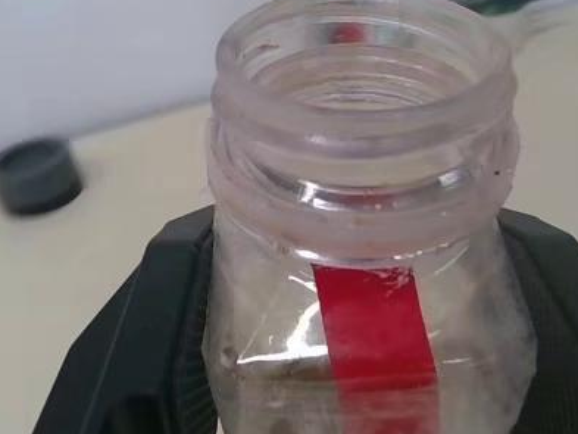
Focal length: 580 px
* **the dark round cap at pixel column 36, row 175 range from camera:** 43.2 cm.
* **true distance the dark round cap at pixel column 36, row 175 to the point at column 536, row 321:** 42.4 cm.
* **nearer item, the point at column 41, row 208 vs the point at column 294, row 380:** The point at column 294, row 380.
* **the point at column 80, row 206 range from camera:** 44.7 cm.
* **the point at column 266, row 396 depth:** 7.0 cm.
